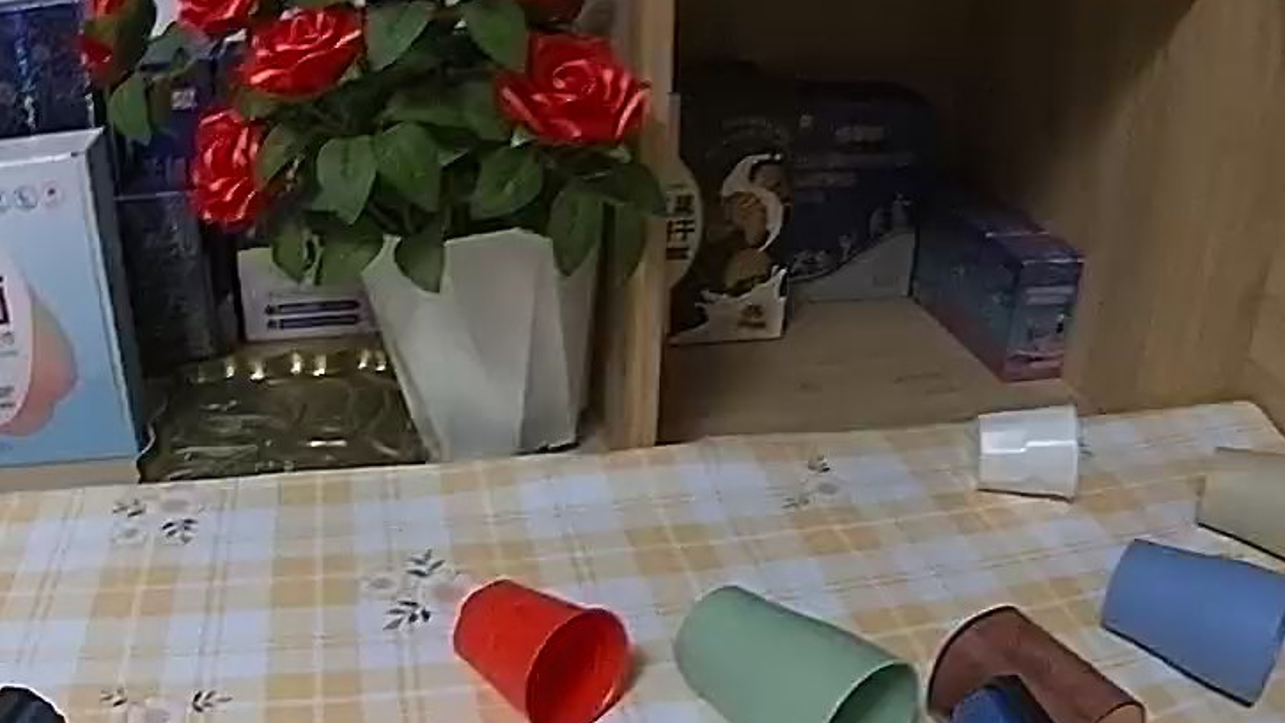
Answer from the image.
If the camera pans steadily, which direction, right or left, makes the beige cup near 1284,507 drop out of view soonest?

Left.

With x set to the green cup near 810,690's center column, would img[:, x:] contain the red cup near 555,658's center?

No.

If an object at the centre and the beige cup near 1284,507 were listed from left to right, would the beige cup near 1284,507 be listed after or before the centre object?

After.

If I put my fingers on the left side of the blue cup near 1214,619, from the camera's view, are they between the blue cup near 1214,619 and the red cup near 555,658?

Yes.

Counting objects from the left edge of the photo, would the green cup near 810,690 be counted before the blue cup near 1214,619?

Yes.

